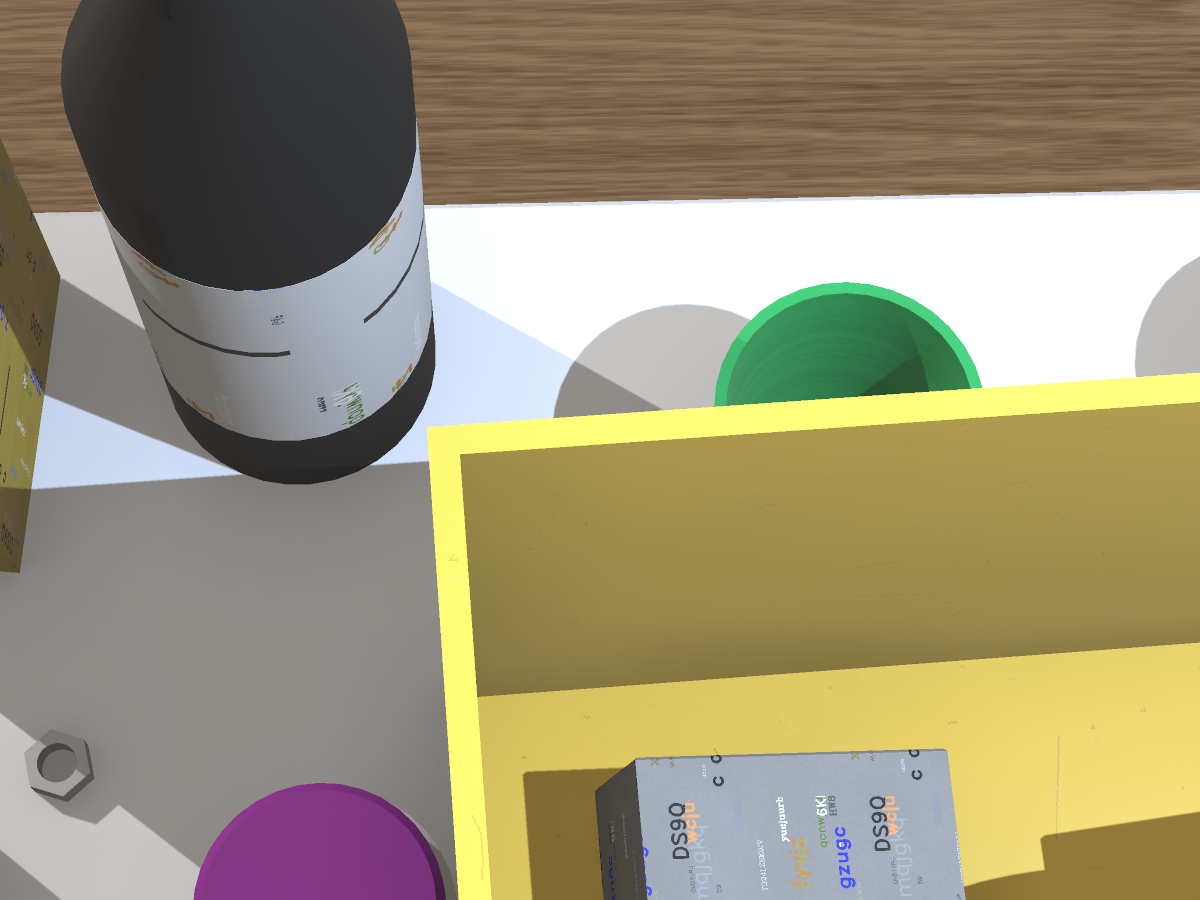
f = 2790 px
The real-world distance between point (1039,602) and point (268,17) is approximately 261 mm.
The real-world distance between point (568,565) and the nut at pixel (46,749) is approximately 186 mm.
The real-world distance between point (1130,221) and point (1064,690) is approximately 141 mm.
The real-world distance between point (730,874) and point (156,143) is approximately 235 mm.
Between point (1130,221) and point (156,143), the lens is nearest to point (156,143).
The estimated depth of the nut at pixel (46,749) from the camera is 742 mm.
